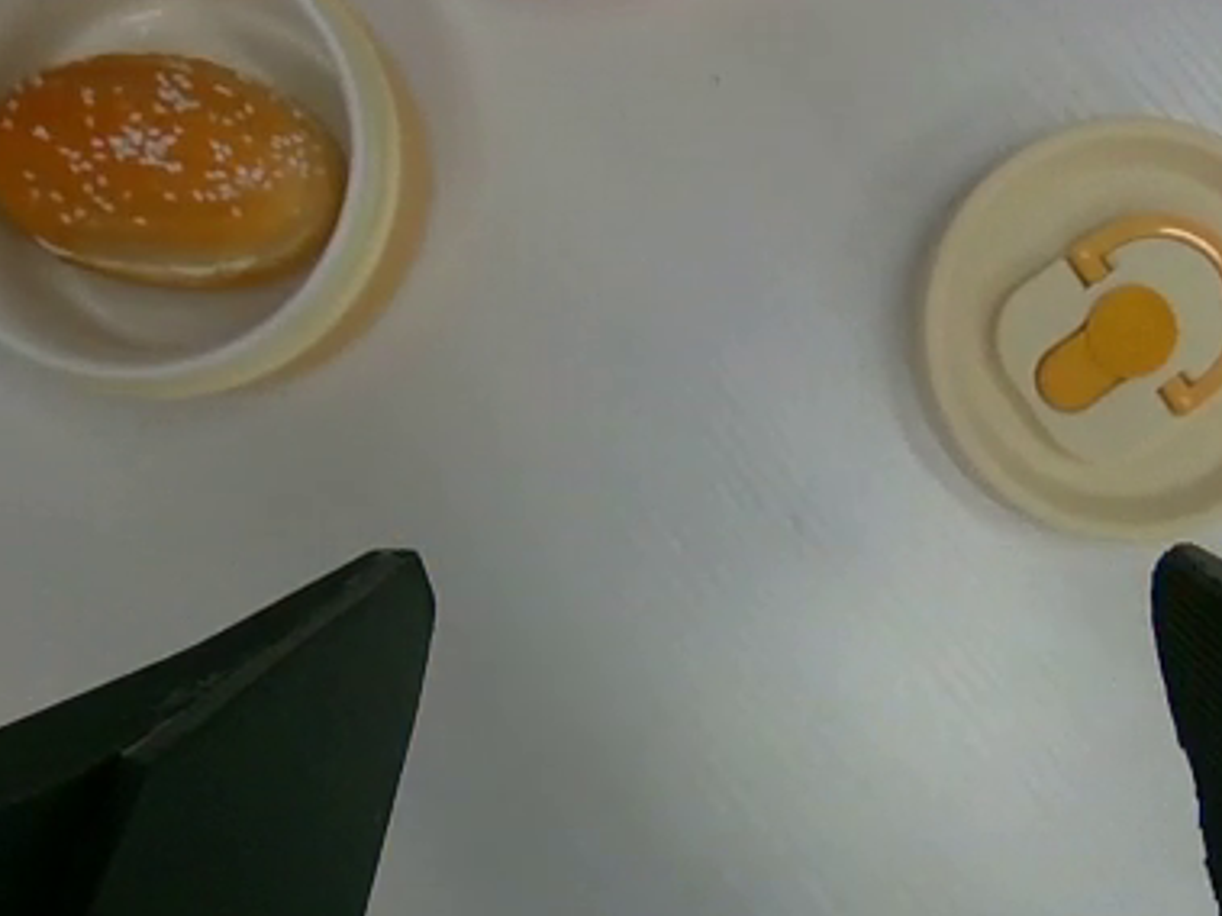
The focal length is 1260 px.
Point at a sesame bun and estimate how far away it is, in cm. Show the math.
Location: (162, 172)
Edge pixels: (159, 56), (159, 285)
Size in the image = 285 - 56 = 229 px
Physical size: about 5.4 cm
Depth = focal length * physical size / size in the image = 1260 * 5.4 / 229 = 29.7 cm
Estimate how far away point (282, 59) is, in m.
0.33
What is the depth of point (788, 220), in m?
0.35
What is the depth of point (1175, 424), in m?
0.34
